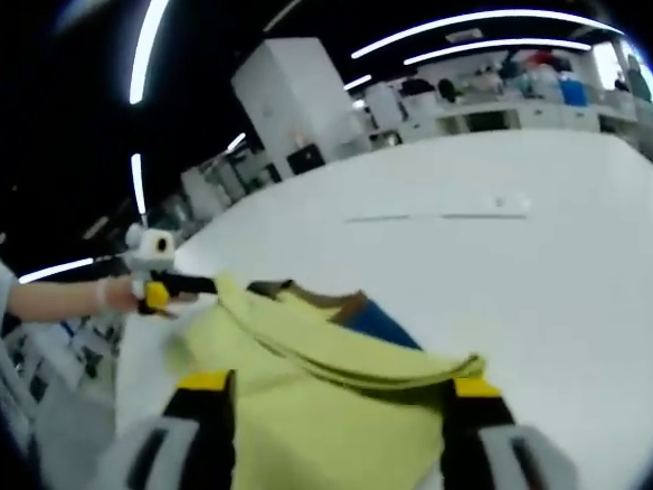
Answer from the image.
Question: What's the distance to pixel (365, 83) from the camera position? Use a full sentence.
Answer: Seen from the camera, pixel (365, 83) lies at a depth of 188.3 in.

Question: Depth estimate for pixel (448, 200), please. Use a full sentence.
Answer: Pixel (448, 200) sits 12.3 in from the camera.

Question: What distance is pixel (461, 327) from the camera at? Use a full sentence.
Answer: Pixel (461, 327) lies at roughly 5.6 in from the camera.

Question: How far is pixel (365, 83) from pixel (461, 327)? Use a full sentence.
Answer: In the real scene, pixel (365, 83) and pixel (461, 327) are separated by 246.2 in, point to point.

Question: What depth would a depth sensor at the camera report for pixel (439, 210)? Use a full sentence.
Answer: In this image, the depth of pixel (439, 210) is roughly 11.8 in.

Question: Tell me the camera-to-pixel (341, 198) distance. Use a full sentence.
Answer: The z-distance from the camera to pixel (341, 198) is 21.6 in.

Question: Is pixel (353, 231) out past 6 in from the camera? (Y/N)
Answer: Y

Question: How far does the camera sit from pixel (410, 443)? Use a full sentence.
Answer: From the lens, pixel (410, 443) is about 3.4 in away.

